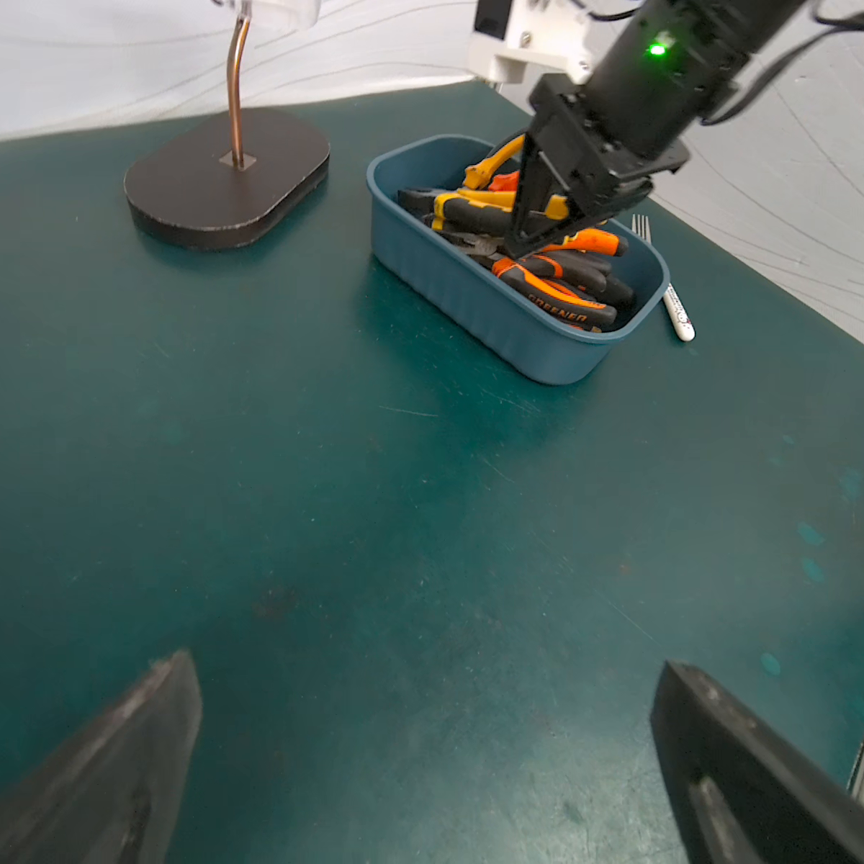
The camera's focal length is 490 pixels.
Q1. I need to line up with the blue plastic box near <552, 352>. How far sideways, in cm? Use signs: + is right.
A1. +9.0

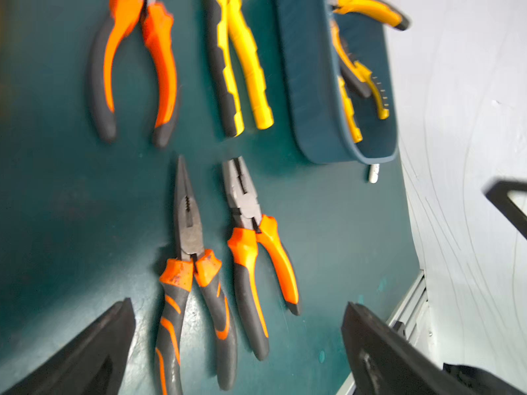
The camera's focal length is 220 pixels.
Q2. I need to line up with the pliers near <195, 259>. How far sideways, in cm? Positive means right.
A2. -3.1

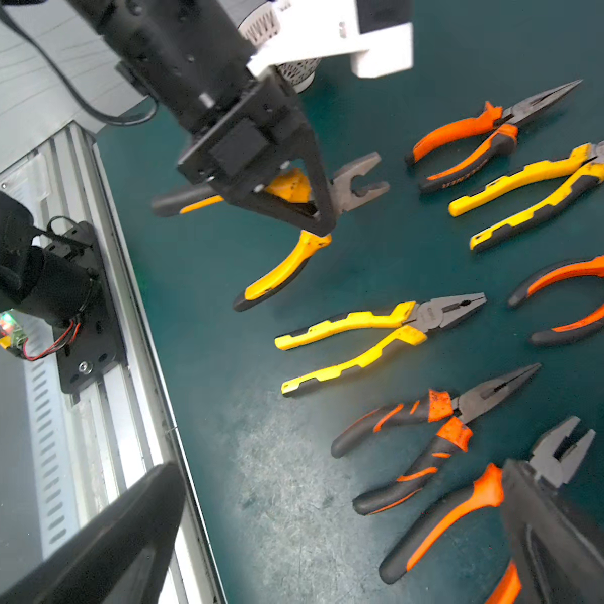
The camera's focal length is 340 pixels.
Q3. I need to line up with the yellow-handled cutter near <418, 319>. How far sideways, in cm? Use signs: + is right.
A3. +6.5

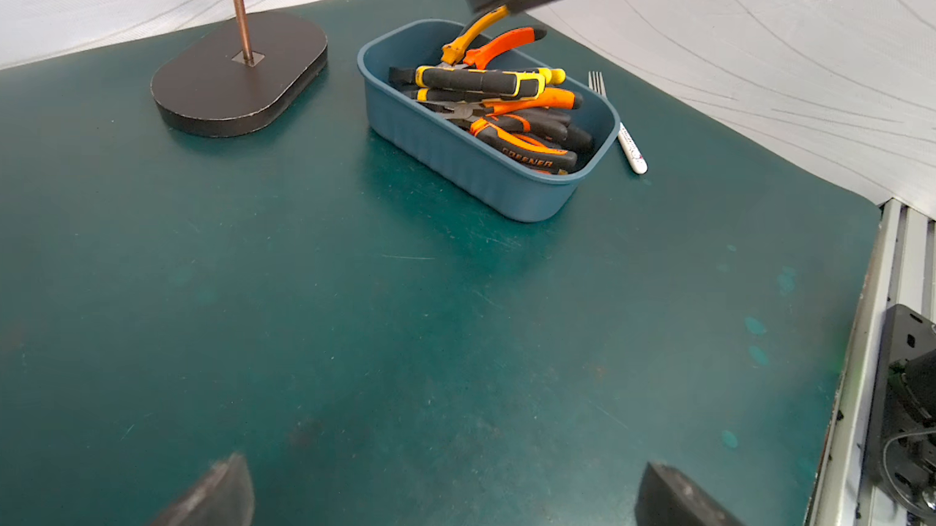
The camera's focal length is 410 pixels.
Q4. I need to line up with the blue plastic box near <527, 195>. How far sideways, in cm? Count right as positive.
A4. +6.9

